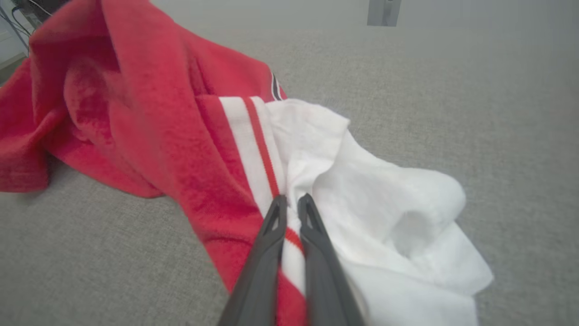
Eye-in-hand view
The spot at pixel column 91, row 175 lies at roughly 14.7 centimetres from the camera.
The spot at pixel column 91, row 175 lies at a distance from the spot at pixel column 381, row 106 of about 20.4 centimetres.
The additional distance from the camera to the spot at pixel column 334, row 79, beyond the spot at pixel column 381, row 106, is 3.2 centimetres.
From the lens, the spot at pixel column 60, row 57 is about 10.7 centimetres away.
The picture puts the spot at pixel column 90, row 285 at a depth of 11.4 centimetres.
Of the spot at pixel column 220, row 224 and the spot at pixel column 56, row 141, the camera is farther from the spot at pixel column 56, row 141.
